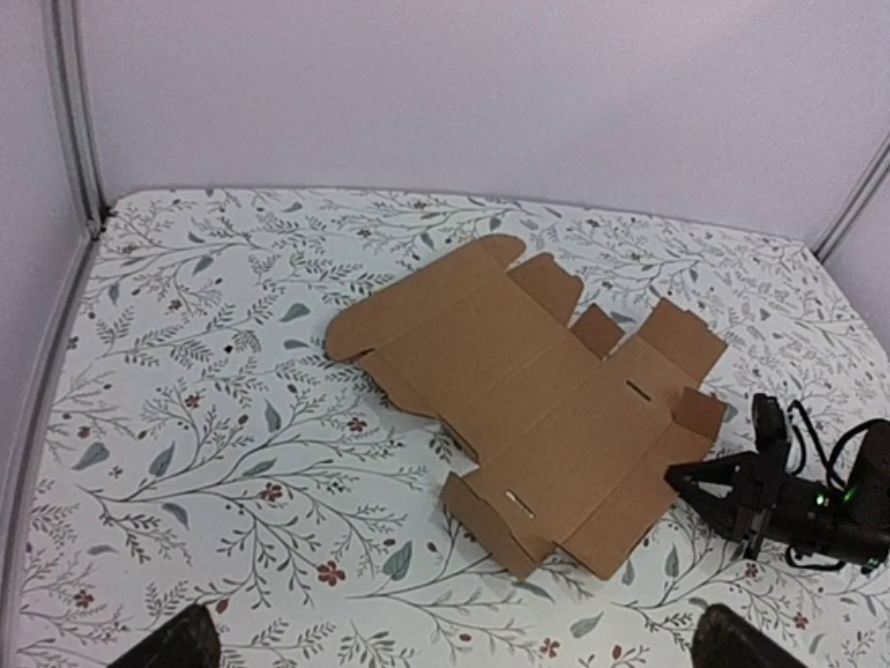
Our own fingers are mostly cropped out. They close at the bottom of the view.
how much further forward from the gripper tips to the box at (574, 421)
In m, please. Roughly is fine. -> 0.36 m
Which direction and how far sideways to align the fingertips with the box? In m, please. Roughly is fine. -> Right: 0.10 m
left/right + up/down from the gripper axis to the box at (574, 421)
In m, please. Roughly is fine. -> Right: 0.10 m, then down: 0.17 m
